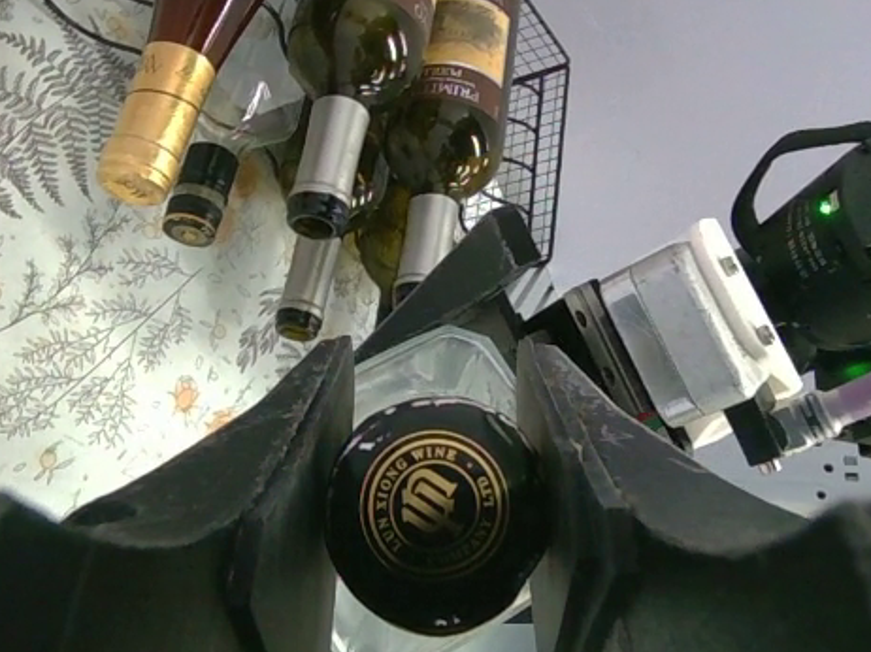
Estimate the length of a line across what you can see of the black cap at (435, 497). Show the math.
True size: about 3.0 cm
Edges: (435, 398), (435, 635)
Size in the image = 635 - 398 = 237 px
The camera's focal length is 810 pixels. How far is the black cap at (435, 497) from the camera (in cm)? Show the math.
Distance from the camera = focal length * true size / size in the image = 810 * 3.0 / 237 = 10.3 cm
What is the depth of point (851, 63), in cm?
71.0
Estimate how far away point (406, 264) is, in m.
0.456
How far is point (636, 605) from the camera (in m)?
0.068
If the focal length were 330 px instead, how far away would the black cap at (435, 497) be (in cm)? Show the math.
Distance from the camera = focal length * true size / size in the image = 330 * 3.0 / 237 = 4.2 cm
